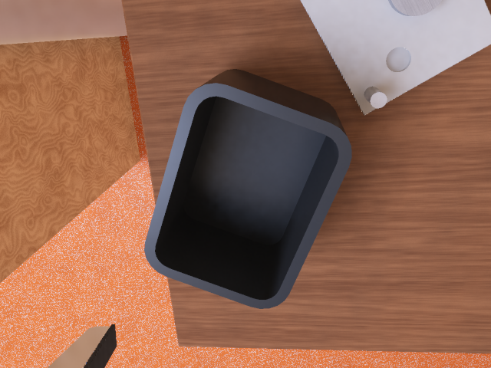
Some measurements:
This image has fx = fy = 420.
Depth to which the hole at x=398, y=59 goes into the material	4 mm
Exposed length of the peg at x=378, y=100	29 mm
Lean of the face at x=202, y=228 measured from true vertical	0°
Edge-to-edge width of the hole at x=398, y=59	18 mm
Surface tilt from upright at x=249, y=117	90°
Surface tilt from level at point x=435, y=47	0°
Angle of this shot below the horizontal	68°
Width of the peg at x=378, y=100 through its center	11 mm
